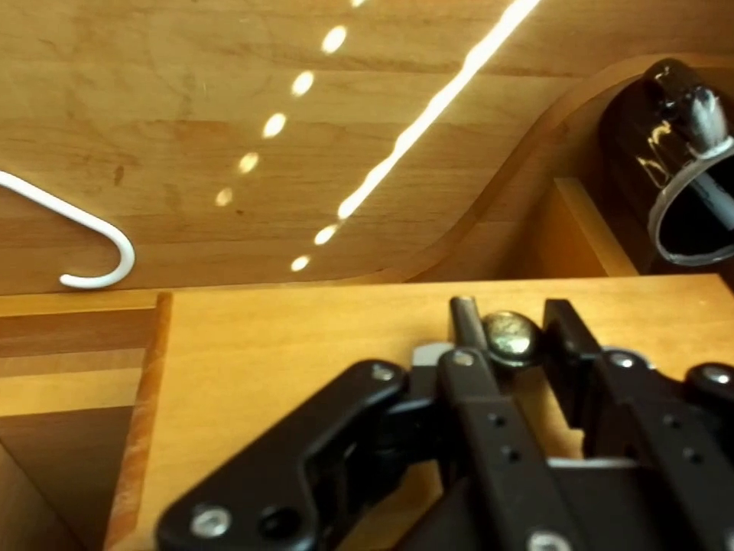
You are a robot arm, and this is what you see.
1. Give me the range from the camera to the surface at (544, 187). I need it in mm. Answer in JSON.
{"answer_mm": 350}
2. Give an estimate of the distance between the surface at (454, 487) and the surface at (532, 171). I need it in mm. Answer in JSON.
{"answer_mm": 286}
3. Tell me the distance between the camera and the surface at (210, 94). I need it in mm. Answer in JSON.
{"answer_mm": 306}
